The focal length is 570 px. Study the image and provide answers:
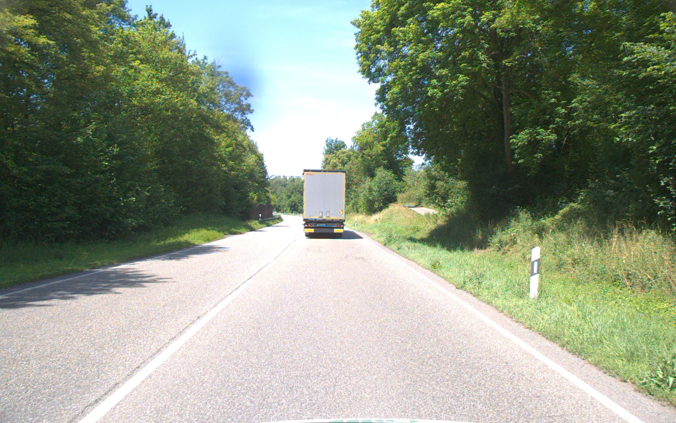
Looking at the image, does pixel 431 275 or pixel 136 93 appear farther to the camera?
pixel 136 93

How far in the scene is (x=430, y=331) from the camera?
7504 mm

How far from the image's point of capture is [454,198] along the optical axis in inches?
1560

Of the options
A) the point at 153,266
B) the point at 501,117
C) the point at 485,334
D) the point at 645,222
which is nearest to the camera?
the point at 485,334

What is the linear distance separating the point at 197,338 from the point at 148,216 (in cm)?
2682

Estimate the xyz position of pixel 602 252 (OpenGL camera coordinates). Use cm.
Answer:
(599, -98, -1316)

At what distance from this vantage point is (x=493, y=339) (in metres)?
7.03

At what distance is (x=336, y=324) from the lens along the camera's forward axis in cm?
790

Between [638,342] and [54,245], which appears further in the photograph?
[54,245]

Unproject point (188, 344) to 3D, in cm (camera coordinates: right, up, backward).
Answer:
(-180, -151, -660)

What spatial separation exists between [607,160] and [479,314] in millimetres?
10133

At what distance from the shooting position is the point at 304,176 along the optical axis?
3338 centimetres

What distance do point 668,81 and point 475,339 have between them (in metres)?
7.35

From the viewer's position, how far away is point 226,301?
9769 mm

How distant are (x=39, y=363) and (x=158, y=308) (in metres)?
3.37

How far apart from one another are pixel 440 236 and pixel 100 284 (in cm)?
2097

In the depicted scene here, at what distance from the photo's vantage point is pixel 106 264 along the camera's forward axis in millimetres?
15987

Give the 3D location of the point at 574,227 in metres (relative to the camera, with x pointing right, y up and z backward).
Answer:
(6.61, -0.52, -16.31)

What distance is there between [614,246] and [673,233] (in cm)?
143

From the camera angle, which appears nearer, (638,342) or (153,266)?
(638,342)

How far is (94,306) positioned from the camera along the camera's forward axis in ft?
30.2

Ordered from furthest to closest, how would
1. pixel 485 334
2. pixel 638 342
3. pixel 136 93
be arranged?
pixel 136 93, pixel 485 334, pixel 638 342

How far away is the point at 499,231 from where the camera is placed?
20.5m
